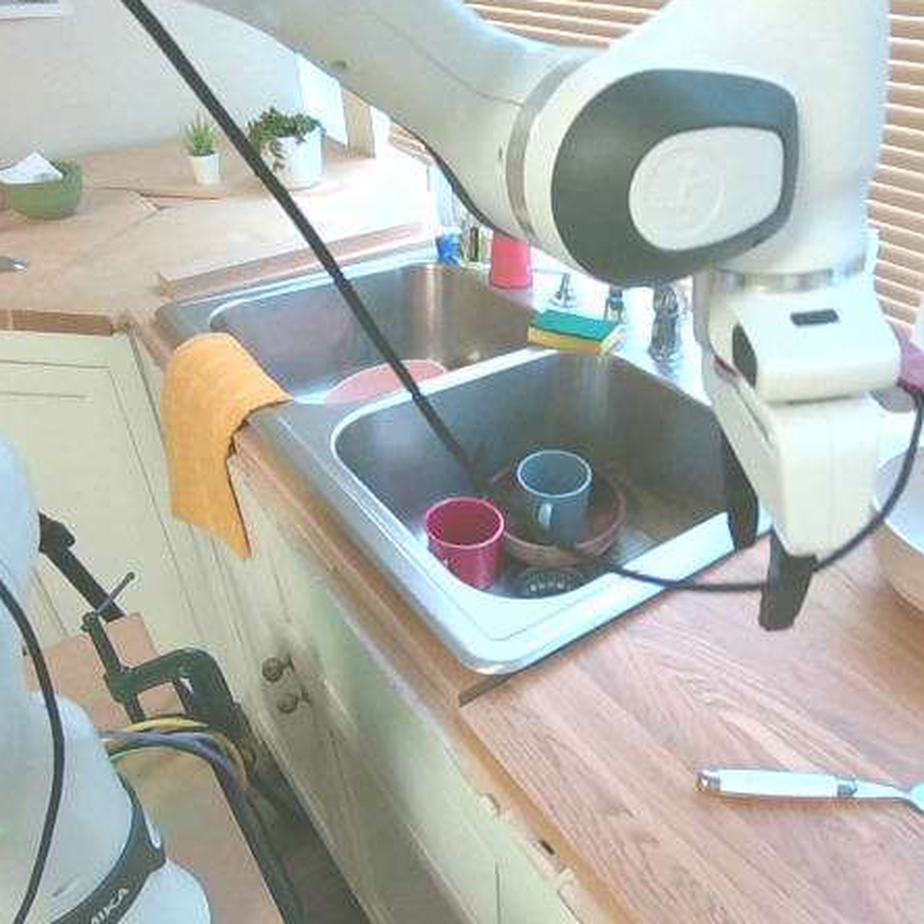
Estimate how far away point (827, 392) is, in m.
0.364
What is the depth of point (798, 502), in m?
0.381
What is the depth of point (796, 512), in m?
0.384
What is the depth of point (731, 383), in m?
0.482
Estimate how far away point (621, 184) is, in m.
0.314
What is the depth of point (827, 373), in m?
0.360
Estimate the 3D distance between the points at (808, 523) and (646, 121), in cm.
19.4
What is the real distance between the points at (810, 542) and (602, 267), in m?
0.165
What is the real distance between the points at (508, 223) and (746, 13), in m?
0.133
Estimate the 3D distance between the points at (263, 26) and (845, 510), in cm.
32.9
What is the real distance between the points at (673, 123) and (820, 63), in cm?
8.0
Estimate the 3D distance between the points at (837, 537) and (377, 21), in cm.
31.3
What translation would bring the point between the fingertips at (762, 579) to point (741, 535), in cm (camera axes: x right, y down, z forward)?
-0.6, -2.7, 3.0
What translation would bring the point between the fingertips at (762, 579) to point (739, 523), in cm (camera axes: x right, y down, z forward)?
-0.8, -3.5, 2.5
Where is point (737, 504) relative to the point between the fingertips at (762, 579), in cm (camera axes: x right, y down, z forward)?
-1.2, -4.8, 1.7
